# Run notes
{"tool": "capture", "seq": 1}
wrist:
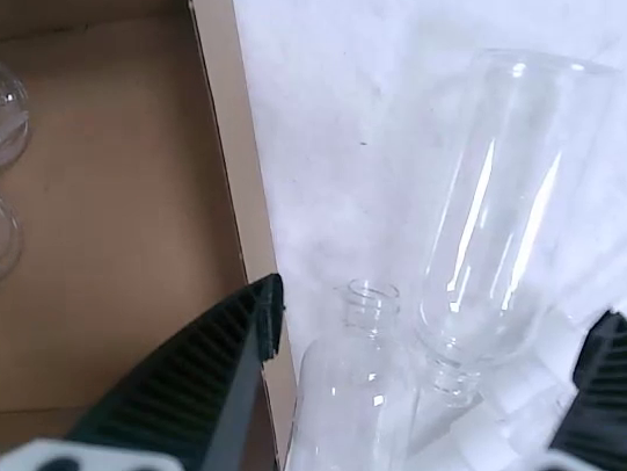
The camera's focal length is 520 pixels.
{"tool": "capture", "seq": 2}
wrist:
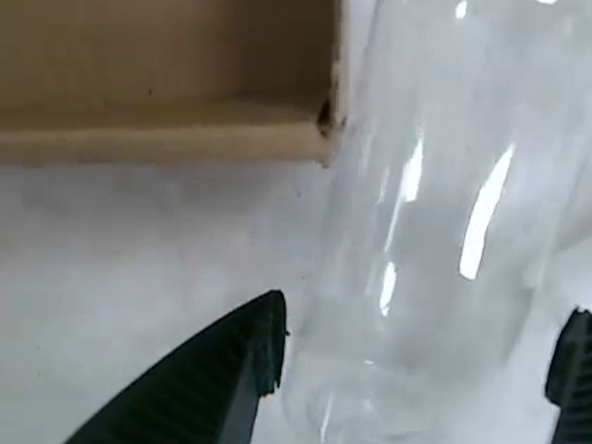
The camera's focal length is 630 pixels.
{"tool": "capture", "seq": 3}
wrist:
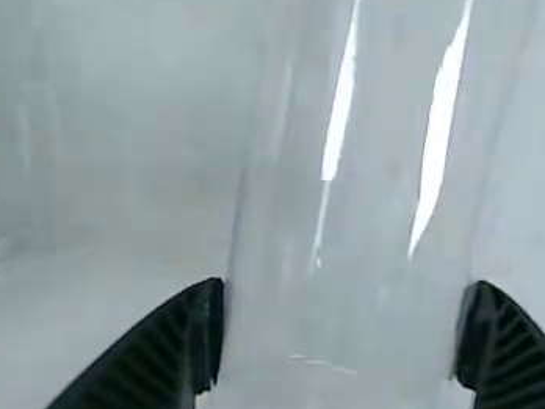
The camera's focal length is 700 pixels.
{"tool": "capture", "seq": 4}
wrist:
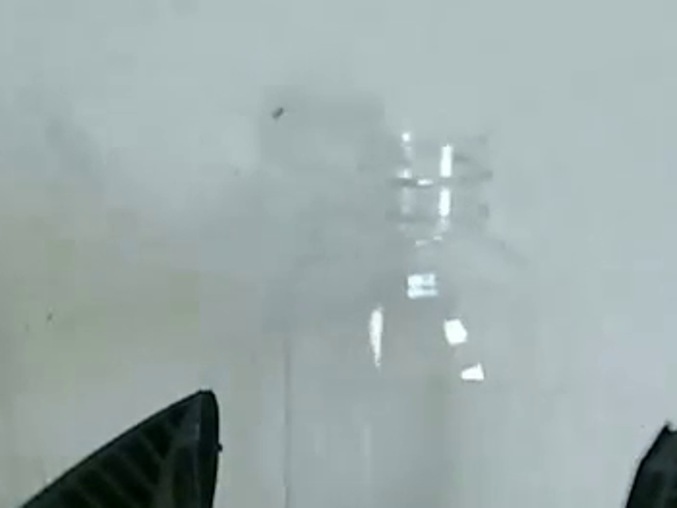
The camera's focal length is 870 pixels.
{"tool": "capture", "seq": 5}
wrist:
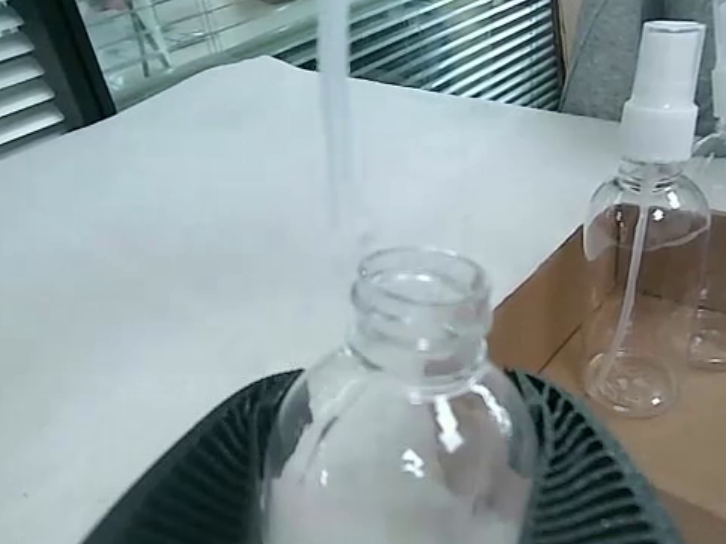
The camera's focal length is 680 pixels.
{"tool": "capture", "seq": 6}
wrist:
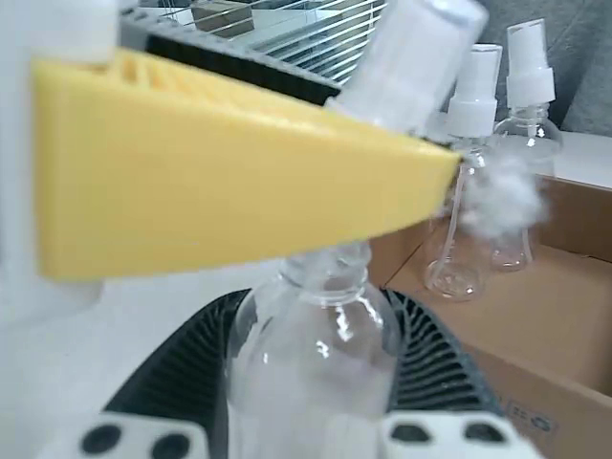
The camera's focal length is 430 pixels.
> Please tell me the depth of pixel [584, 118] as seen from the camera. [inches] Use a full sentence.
Measured from the camera, pixel [584, 118] is 15.8 inches away.
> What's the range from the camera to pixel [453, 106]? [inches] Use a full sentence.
Pixel [453, 106] lies at roughly 9.1 inches from the camera.
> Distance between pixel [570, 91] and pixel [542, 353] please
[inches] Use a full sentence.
distance from pixel [570, 91] to pixel [542, 353] is roughly 11.5 inches
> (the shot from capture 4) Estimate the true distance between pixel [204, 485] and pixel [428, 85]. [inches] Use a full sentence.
A string stretched from pixel [204, 485] to pixel [428, 85] would measure 3.1 inches.
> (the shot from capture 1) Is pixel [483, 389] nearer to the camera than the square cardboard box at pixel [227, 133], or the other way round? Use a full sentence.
The nearer to the camera, of the square cardboard box at pixel [227, 133] and pixel [483, 389], is the square cardboard box at pixel [227, 133].
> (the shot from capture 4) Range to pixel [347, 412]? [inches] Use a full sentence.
The estimated depth of pixel [347, 412] from the camera is 6.4 inches.
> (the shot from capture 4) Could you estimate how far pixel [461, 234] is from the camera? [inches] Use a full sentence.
Pixel [461, 234] appears at a camera distance of 6.3 inches.
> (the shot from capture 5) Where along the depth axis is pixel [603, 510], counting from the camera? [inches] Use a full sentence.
The camera sees pixel [603, 510] at a depth of 3.5 inches.
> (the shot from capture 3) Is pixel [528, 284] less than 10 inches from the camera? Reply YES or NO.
YES
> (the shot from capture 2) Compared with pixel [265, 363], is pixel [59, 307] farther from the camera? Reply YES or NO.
YES
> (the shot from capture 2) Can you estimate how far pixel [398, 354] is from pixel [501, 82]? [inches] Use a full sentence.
As the crow flies, pixel [501, 82] to pixel [398, 354] is 2.8 inches.
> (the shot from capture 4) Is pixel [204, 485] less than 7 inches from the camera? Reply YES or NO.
YES
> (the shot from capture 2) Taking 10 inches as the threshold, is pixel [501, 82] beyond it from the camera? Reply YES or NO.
NO
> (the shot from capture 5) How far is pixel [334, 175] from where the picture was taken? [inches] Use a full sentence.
Pixel [334, 175] lies at roughly 21.0 inches from the camera.
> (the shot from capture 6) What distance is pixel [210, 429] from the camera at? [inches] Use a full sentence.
From the lens, pixel [210, 429] is about 3.3 inches away.
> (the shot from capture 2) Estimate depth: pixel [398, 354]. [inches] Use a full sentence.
From the lens, pixel [398, 354] is about 6.2 inches away.
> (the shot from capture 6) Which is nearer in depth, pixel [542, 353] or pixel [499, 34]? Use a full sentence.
For pixel [542, 353] versus pixel [499, 34], closer to the camera is pixel [542, 353].
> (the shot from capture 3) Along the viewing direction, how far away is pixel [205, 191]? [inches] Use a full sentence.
Along the camera's viewing axis, pixel [205, 191] is 6.7 inches out.
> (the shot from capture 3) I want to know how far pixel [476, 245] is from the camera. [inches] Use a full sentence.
The picture puts pixel [476, 245] at a depth of 6.9 inches.
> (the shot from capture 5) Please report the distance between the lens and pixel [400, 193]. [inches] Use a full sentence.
From the lens, pixel [400, 193] is about 19.5 inches away.
